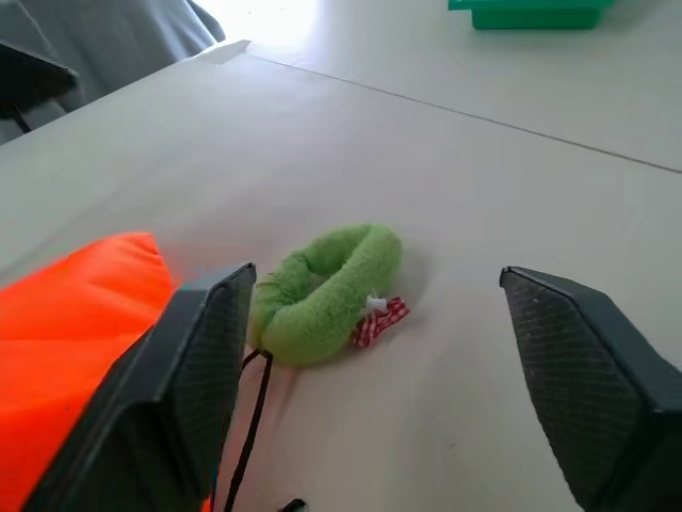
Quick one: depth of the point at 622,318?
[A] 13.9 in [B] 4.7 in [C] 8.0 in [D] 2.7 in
[D] 2.7 in
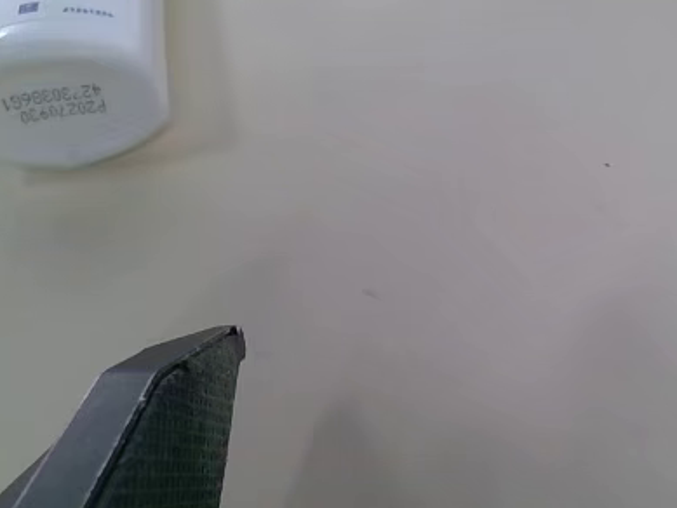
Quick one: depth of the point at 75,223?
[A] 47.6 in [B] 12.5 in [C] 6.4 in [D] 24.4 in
[C] 6.4 in
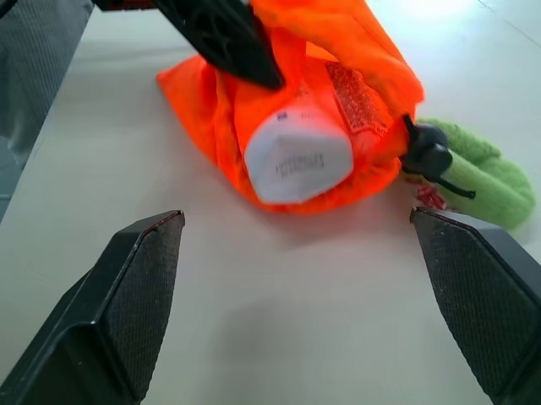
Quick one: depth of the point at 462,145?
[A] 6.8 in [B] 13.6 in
[A] 6.8 in
